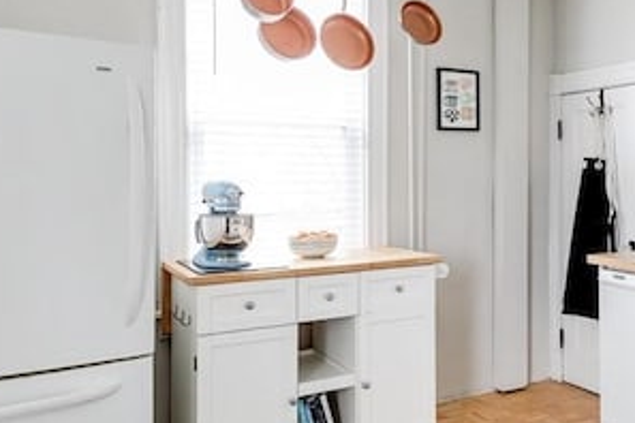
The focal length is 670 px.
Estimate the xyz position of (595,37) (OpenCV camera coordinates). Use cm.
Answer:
(163, -102, 363)

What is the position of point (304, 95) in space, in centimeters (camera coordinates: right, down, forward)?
(-5, -58, 335)

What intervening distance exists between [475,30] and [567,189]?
1.11 m

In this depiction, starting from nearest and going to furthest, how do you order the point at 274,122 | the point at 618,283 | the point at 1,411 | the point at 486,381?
1. the point at 1,411
2. the point at 618,283
3. the point at 274,122
4. the point at 486,381

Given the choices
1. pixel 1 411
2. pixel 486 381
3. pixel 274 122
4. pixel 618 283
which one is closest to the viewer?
pixel 1 411

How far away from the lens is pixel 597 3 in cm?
361

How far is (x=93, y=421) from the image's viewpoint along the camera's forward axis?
233 cm

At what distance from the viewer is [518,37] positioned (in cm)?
373

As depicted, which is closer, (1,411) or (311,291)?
(1,411)

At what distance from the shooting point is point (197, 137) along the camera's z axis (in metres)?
3.17

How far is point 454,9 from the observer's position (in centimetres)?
365

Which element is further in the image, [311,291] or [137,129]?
[311,291]

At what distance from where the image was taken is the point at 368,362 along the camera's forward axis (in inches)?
117

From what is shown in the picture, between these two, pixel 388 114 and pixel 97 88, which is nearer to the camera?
pixel 97 88

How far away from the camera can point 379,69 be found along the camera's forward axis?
348 centimetres

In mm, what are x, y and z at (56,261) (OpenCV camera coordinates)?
(-758, 137, 2237)

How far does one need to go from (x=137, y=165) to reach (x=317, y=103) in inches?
49.4

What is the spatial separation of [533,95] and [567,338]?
59.5 inches

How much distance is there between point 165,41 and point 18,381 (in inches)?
59.4

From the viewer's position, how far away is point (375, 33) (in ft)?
11.3

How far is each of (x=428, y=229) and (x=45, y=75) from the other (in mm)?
2140

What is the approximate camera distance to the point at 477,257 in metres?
3.84

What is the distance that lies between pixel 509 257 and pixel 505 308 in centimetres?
30
